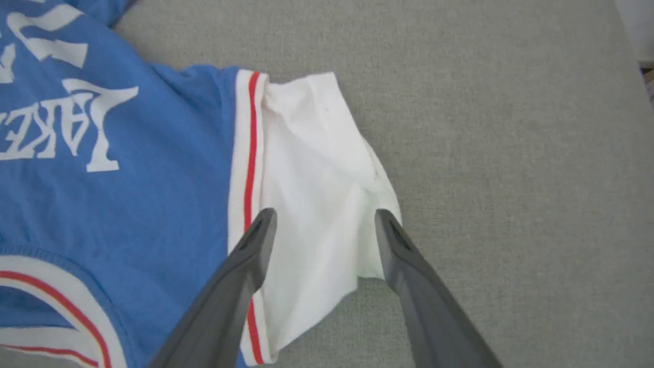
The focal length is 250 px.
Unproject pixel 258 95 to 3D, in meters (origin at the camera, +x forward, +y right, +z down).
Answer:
(0.158, -0.042, -0.055)

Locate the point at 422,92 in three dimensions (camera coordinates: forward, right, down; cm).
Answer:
(18.1, 7.0, -6.5)

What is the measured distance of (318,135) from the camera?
0.478ft

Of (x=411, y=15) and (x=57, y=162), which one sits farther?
(x=411, y=15)

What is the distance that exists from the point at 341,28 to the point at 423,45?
0.212 feet

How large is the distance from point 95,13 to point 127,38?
0.034m

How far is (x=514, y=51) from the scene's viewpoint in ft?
0.644

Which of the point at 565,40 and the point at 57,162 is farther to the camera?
the point at 565,40

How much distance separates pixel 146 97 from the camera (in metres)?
0.160

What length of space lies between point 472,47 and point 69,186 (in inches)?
12.01

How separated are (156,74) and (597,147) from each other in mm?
313

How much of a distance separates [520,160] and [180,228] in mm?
230

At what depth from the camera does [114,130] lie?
0.154 metres

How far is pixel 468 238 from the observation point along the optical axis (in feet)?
0.519

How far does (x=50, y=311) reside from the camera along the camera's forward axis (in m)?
0.148

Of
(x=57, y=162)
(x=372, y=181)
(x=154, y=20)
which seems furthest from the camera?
(x=154, y=20)

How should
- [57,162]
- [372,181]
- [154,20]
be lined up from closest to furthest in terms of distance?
1. [372,181]
2. [57,162]
3. [154,20]

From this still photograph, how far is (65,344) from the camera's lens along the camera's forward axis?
14.7 centimetres

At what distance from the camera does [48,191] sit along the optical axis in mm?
159

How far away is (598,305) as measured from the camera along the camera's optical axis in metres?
0.154

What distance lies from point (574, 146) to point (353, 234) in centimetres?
17.7

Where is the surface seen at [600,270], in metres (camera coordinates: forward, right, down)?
(0.158, 0.182, 0.058)

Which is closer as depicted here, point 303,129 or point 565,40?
point 303,129
